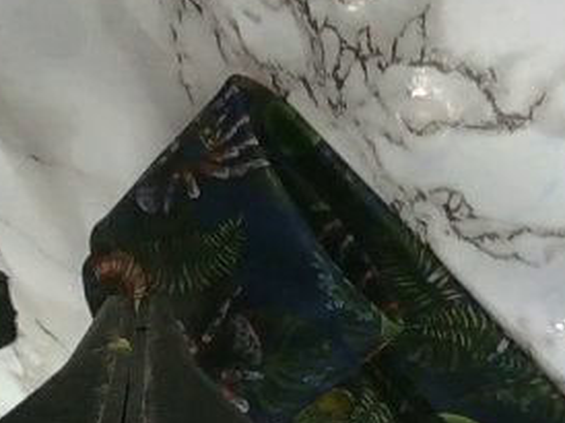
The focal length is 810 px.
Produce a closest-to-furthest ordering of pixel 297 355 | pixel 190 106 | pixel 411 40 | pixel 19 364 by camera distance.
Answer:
pixel 297 355
pixel 411 40
pixel 190 106
pixel 19 364

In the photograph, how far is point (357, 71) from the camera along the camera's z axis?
0.177 m

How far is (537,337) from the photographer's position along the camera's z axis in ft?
0.579

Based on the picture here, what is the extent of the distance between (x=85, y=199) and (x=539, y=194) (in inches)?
4.61

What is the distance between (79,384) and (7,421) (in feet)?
0.042

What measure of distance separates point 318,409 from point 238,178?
0.063 m

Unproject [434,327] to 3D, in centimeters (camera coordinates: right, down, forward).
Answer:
(3.2, 2.5, 18.0)

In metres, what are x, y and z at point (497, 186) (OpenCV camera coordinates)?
(0.043, -0.005, 0.172)

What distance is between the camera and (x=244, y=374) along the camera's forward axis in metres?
0.153

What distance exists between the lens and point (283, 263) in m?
0.150

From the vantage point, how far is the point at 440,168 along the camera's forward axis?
0.176m

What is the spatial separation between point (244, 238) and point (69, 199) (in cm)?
8.7

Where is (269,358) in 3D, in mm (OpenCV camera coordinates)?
(-3, 27, 151)

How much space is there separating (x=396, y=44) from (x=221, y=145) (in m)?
0.043

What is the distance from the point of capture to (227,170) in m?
0.158

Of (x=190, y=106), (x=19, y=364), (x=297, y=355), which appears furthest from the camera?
(x=19, y=364)

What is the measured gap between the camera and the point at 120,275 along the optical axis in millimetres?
167

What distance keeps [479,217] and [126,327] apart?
83 mm

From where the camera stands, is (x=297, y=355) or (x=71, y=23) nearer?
(x=297, y=355)

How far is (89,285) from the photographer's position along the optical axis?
0.174m

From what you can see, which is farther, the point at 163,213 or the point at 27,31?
the point at 27,31

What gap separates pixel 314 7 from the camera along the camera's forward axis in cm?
17.8
